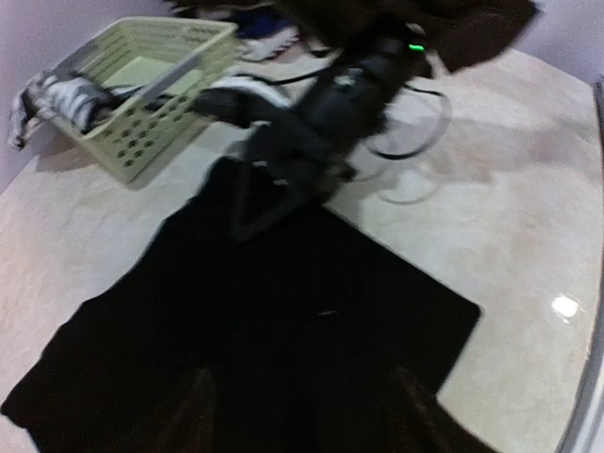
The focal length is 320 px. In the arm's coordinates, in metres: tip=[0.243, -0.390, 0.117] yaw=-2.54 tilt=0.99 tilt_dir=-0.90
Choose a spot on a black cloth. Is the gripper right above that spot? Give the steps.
Black cloth: at (300, 318)
Going straight down, the gripper lands at: (318, 394)
Offset right in the image ≈ -0.012 m
Offset up in the image ≈ 0.053 m
Image right, in the arm's axes = (cos(yaw), sin(yaw)) = (cos(-2.54), sin(-2.54)) = (-0.824, -0.566)
Image up, in the arm's axes = (-sin(yaw), cos(yaw)) = (0.566, -0.824)
Move = offset right × image right + offset up × image up = -0.012 × (-0.824, -0.566) + 0.053 × (0.566, -0.824) = (0.040, -0.037) m
New position = tip + move = (0.243, -0.390) + (0.040, -0.037) = (0.283, -0.427) m
Length of the move = √(0.040² + (-0.037)²) = 0.054 m
Lined up (within 0.02 m)? 0.054 ≥ 0.02, so no
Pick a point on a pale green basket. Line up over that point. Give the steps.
Pale green basket: at (195, 52)
Going straight down, the gripper lands at: (318, 394)
Offset right in the image ≈ -0.111 m
Offset up in the image ≈ 0.292 m
Image right, in the arm's axes = (cos(yaw), sin(yaw)) = (cos(-2.54), sin(-2.54)) = (-0.824, -0.566)
Image up, in the arm's axes = (-sin(yaw), cos(yaw)) = (0.566, -0.824)
Move = offset right × image right + offset up × image up = -0.111 × (-0.824, -0.566) + 0.292 × (0.566, -0.824) = (0.257, -0.178) m
New position = tip + move = (0.243, -0.390) + (0.257, -0.178) = (0.500, -0.568) m
Length of the move = √(0.257² + (-0.178)²) = 0.313 m
Lined up to begin with (within 0.02 m)? 0.313 ≥ 0.02, so no
